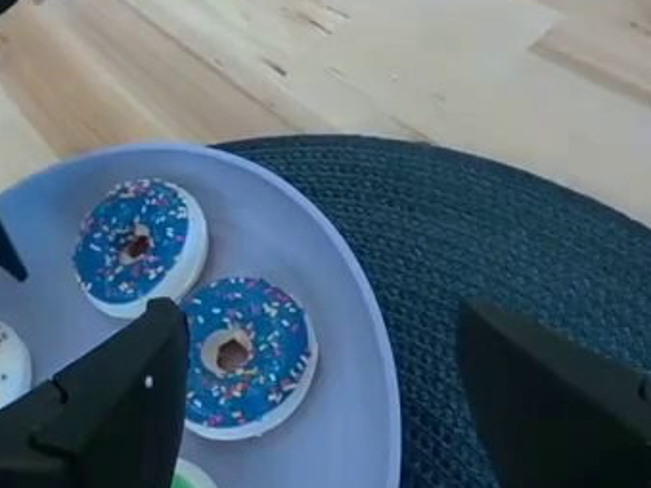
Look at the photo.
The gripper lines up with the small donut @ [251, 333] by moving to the left.
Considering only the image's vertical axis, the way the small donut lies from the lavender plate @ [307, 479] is up.
